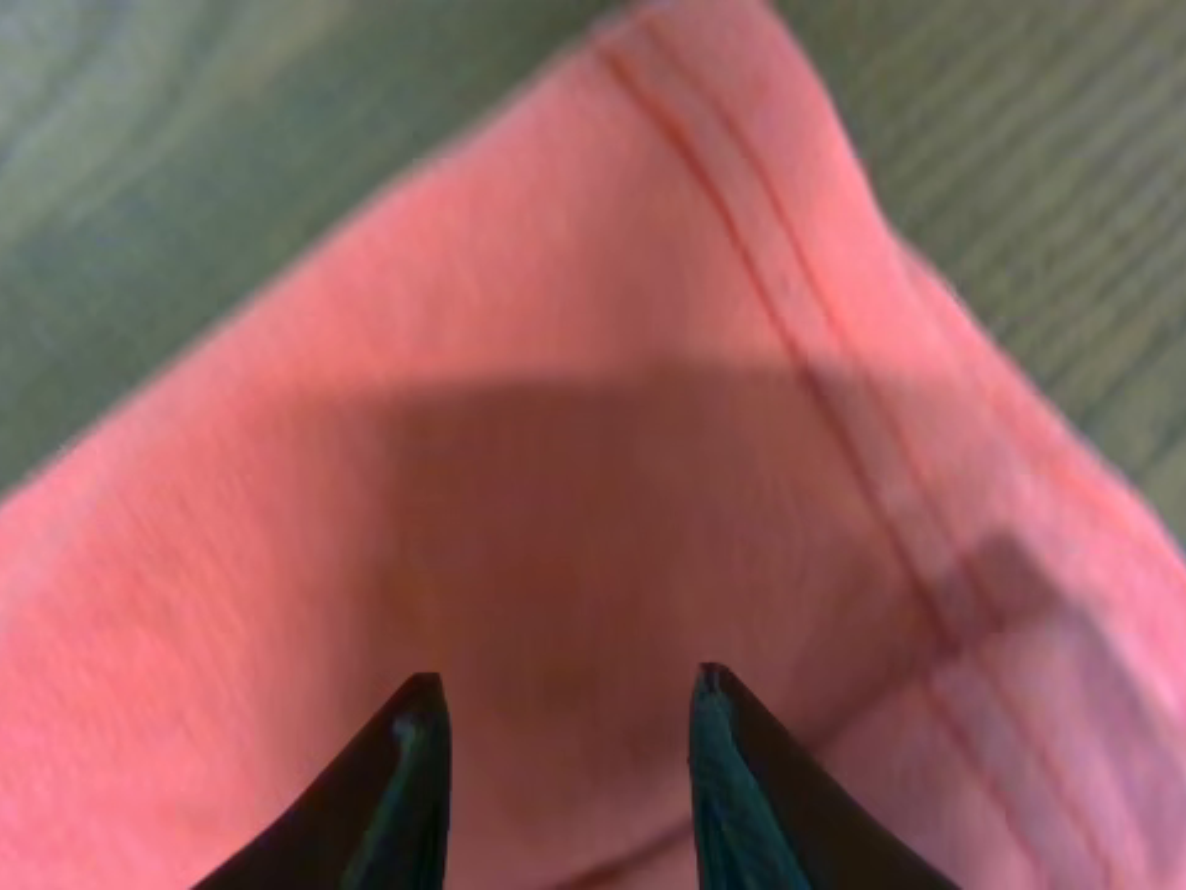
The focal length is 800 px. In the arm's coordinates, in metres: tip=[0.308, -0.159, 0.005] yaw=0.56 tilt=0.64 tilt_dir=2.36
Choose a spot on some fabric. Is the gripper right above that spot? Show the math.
Fabric: at (611, 433)
Going straight down, the gripper lands at: (581, 717)
Offset right in the picture ≈ 0.004 m
Offset up in the picture ≈ 0.040 m
Picture right, in the arm's axes = (cos(yaw), sin(yaw)) = (cos(0.56), sin(0.56)) = (0.847, 0.531)
Picture up, in the arm's axes = (-sin(yaw), cos(yaw)) = (-0.531, 0.847)
Move = offset right * picture right + offset up * picture up = 0.004 * (0.847, 0.531) + 0.040 * (-0.531, 0.847) = (-0.018, 0.036) m
New position = tip + move = (0.308, -0.159) + (-0.018, 0.036) = (0.290, -0.123) m
Length of the move = sqrt((-0.018)^2 + 0.036^2) = 0.040 m
Lined up (within 0.02 m)? 0.040 >= 0.02, so no
